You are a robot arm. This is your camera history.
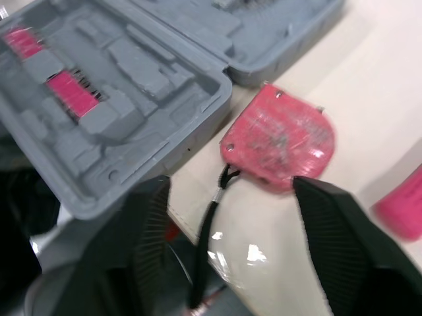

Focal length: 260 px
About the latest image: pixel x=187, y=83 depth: 17.7 cm
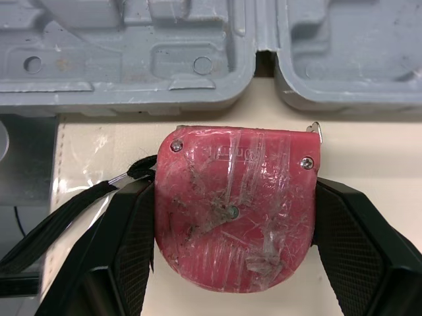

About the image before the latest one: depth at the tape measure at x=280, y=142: 14.1 cm
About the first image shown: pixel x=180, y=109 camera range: 17.2 cm
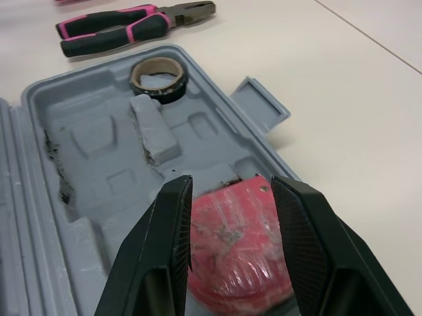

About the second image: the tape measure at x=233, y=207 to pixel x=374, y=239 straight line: 4.1 cm
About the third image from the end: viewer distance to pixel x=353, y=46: 18.1 cm
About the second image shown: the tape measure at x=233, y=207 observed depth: 8.6 cm
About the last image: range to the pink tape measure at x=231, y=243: 11.4 cm
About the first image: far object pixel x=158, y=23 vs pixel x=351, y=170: pixel x=158, y=23
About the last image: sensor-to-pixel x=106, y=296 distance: 5.4 cm
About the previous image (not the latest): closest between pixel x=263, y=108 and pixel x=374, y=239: pixel x=374, y=239
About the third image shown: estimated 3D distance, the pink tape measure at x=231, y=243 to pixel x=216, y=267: 1.3 cm
